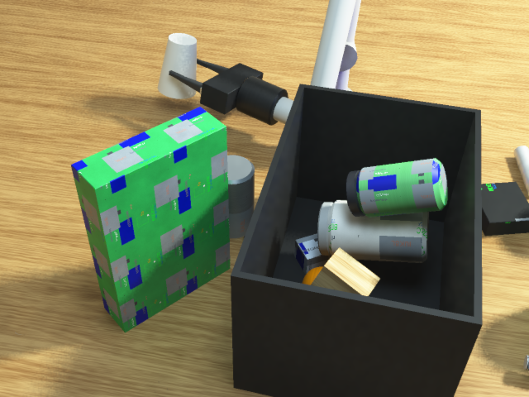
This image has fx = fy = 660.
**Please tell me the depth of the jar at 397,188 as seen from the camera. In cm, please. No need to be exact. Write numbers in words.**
eighty-three centimetres

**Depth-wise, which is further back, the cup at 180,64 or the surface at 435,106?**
the cup at 180,64

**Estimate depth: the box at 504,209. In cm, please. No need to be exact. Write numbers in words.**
one hundred six centimetres

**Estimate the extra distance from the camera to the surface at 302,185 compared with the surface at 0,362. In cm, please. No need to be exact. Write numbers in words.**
twenty-two centimetres

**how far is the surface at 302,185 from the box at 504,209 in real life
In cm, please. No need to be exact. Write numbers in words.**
thirty-two centimetres

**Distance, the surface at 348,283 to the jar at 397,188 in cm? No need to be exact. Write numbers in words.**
thirteen centimetres

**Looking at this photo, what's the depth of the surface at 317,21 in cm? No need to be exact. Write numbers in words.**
one hundred fifty-seven centimetres

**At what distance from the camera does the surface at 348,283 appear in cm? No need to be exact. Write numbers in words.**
eighty-two centimetres

